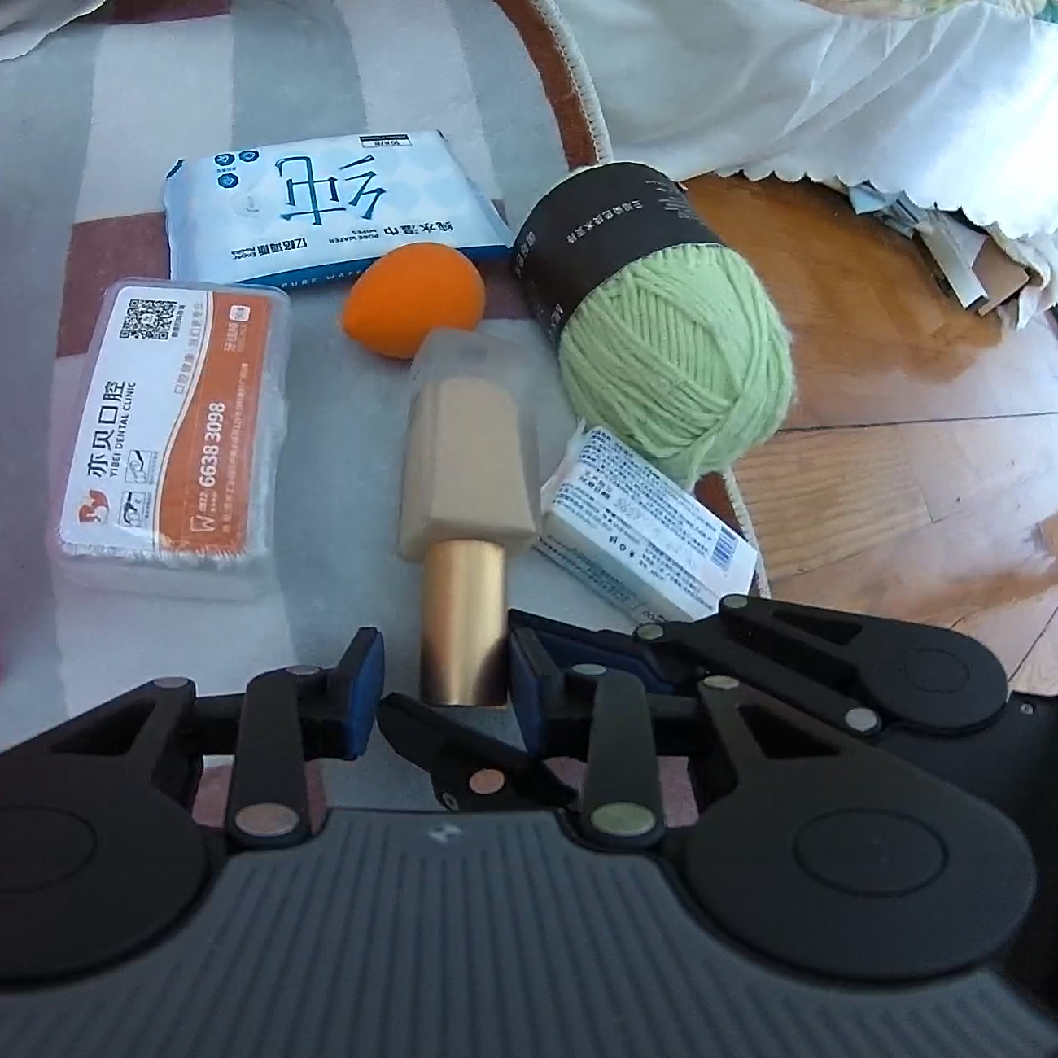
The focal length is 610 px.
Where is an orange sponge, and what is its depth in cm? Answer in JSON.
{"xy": [410, 302], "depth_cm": 18.1}
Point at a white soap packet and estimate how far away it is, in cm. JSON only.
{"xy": [646, 522], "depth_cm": 18.7}
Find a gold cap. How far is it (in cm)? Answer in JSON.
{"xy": [463, 627], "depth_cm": 15.0}
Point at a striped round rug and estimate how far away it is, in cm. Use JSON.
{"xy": [109, 652], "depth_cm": 14.7}
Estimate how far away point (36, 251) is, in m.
0.184
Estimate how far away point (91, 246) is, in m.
0.192
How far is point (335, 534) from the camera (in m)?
0.180
